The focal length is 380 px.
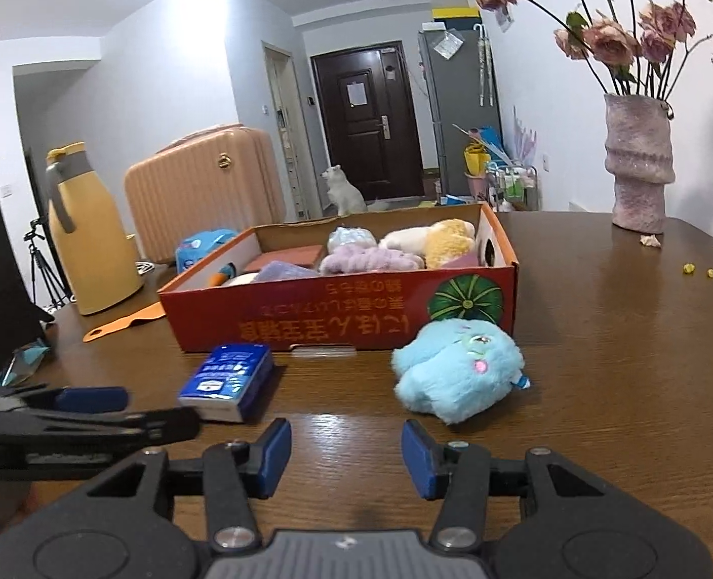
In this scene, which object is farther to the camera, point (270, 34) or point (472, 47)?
point (270, 34)

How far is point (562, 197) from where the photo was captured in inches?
58.98

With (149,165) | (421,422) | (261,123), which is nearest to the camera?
(421,422)

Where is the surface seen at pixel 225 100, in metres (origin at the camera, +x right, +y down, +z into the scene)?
(-0.980, -1.480, 2.506)

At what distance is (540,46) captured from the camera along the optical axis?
1342 mm

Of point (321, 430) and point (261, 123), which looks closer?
point (321, 430)

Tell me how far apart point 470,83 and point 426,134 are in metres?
1.80

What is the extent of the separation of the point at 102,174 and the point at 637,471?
3.96 metres

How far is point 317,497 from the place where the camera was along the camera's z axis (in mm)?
181

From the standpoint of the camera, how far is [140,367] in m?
0.35

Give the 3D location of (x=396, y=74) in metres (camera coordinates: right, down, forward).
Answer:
(0.499, -2.680, 4.090)

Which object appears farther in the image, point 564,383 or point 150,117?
point 150,117

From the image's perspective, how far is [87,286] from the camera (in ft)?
1.75

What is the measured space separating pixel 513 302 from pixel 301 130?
161.32 inches

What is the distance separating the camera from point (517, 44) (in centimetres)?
167.0

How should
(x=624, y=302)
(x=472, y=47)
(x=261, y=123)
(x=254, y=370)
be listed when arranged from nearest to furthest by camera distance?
(x=254, y=370) → (x=624, y=302) → (x=472, y=47) → (x=261, y=123)

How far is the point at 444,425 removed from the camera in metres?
0.22

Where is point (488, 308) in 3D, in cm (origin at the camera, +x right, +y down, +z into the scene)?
(9.8, 1.3, 26.9)

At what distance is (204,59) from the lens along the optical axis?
7.799 feet

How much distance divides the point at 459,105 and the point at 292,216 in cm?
186.5

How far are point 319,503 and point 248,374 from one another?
11.6 cm

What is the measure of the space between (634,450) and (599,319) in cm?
16.0

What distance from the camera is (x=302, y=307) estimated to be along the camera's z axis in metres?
0.30
